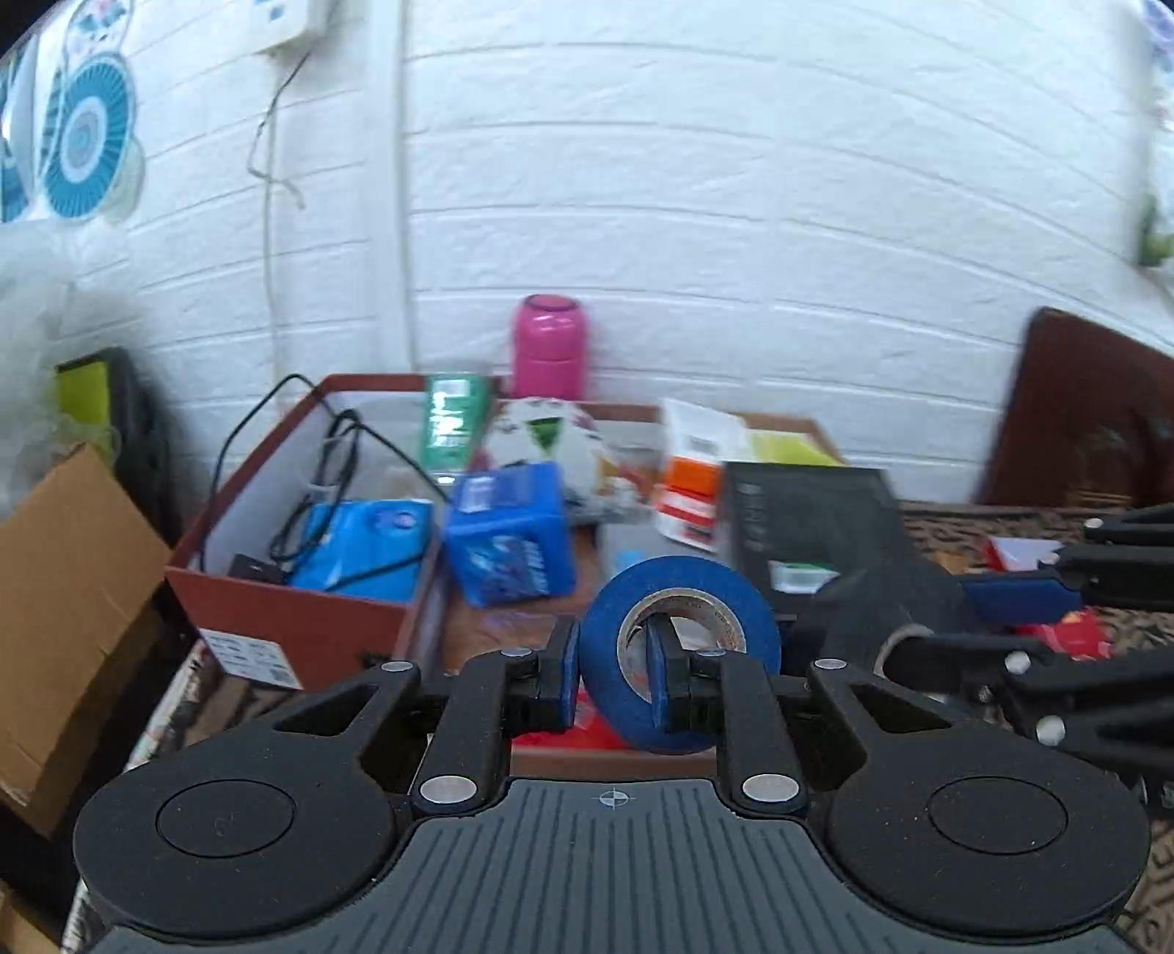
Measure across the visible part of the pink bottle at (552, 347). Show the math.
Actual span ~ 6.6 cm
Endpoints: (510, 345), (589, 349)
Apparent span = sqrt((589 - 510)**2 + (349 - 345)**2) = 79 px
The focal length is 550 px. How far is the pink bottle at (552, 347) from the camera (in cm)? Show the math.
Distance = focal length * actual span / apparent span = 550 * 6.6 / 79 = 45.9 cm
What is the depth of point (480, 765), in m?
0.064
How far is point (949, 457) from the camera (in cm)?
55.4
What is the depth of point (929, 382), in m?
0.506
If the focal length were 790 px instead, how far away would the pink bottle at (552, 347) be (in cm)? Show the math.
Distance = focal length * actual span / apparent span = 790 * 6.6 / 79 = 66.0 cm
